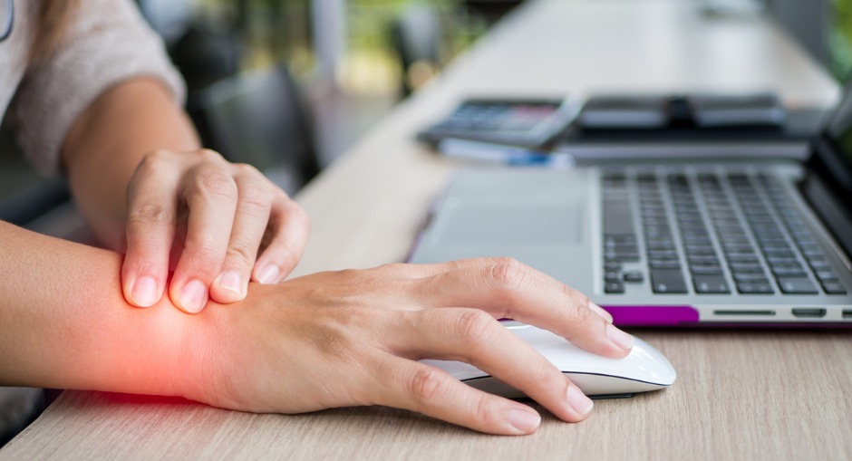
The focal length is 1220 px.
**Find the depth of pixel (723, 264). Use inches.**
23.5 inches

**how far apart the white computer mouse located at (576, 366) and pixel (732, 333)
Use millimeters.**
101 millimeters

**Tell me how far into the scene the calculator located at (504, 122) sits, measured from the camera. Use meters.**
0.931 meters

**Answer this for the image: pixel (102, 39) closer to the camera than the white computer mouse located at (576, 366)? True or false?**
False

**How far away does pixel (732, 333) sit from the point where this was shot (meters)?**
0.573 meters

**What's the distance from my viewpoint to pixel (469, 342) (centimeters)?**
50.0 centimeters

